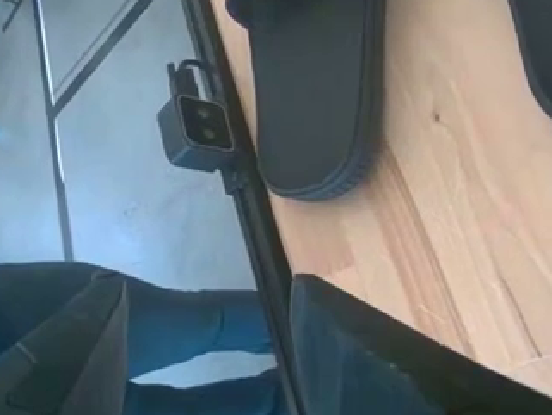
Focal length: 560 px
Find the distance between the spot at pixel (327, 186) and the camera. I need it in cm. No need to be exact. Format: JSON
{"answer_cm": 34}

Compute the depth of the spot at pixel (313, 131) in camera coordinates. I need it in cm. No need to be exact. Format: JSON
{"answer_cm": 35}

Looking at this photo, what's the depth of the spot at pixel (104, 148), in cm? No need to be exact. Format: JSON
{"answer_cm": 213}

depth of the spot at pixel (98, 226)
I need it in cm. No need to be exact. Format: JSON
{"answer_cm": 209}

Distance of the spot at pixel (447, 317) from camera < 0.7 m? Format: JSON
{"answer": true}

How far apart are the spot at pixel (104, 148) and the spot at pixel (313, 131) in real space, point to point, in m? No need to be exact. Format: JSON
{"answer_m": 1.93}

